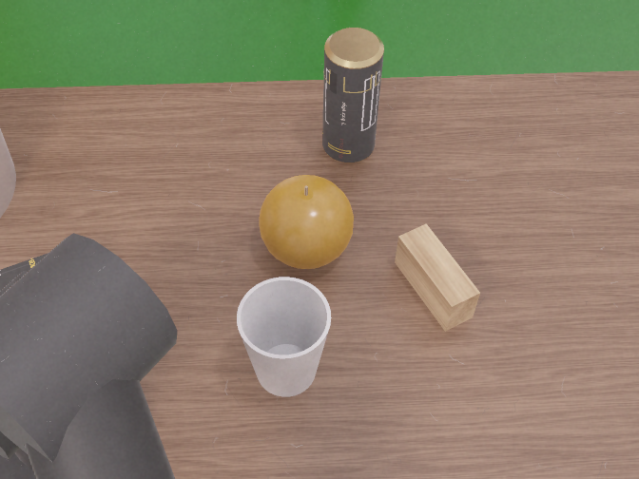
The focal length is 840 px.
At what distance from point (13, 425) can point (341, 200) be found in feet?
1.292

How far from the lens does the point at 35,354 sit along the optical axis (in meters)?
0.389

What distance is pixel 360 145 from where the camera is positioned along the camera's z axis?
82.1 cm

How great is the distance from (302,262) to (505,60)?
4.729ft

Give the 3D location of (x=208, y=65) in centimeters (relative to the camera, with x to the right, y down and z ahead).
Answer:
(-26.3, -41.4, 199.9)

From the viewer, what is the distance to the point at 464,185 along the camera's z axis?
0.828m

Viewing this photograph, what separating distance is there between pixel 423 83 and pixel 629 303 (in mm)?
321

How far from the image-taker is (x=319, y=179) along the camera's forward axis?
73.8 centimetres

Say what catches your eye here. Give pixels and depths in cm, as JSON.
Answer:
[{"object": "cup", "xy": [284, 330], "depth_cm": 70.4}, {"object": "can", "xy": [351, 93], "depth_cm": 76.1}, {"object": "block", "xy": [436, 277], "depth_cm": 71.6}]

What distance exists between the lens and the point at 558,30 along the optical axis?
6.840 ft

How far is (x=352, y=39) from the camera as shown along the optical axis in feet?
2.467

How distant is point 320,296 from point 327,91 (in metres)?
0.221

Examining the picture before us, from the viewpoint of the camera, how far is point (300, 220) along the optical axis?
71.1cm

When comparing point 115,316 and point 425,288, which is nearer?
point 115,316

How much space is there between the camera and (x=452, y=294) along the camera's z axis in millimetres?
706

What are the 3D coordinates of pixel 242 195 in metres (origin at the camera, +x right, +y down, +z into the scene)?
(-0.075, -0.043, 0.818)

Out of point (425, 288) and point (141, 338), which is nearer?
point (141, 338)
